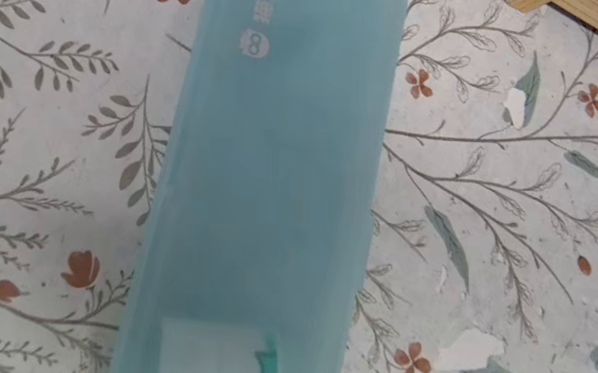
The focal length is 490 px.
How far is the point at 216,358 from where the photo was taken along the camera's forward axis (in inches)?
6.12

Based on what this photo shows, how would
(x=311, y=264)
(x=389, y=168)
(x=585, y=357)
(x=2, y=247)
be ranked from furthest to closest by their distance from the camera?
(x=585, y=357) > (x=389, y=168) > (x=311, y=264) > (x=2, y=247)

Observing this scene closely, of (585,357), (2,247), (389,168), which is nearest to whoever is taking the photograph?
(2,247)

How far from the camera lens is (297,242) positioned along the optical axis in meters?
0.178

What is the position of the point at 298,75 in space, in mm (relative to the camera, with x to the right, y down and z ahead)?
(-2, -38, 182)

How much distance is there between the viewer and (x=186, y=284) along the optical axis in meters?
0.154

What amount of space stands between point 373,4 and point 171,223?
11.4cm

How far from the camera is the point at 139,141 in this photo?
0.549ft

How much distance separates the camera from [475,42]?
22.7 centimetres

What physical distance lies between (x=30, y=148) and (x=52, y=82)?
0.023 metres

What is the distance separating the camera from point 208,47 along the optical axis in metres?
0.168

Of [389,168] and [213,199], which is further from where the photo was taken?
[389,168]

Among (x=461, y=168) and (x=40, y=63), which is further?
(x=461, y=168)

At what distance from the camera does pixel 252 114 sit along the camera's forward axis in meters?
0.173

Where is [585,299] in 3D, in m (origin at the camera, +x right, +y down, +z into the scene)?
(0.113, 0.043, 0.233)

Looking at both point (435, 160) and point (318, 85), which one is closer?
point (318, 85)

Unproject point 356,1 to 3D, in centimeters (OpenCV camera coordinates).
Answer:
(2.0, -6.7, 19.6)

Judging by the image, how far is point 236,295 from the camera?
164 millimetres

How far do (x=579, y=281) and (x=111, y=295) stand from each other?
7.48 inches

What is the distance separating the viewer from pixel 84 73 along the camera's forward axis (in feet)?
0.531

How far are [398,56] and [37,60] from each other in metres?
0.137

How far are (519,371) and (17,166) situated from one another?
202 millimetres

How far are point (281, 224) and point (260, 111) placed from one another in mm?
38
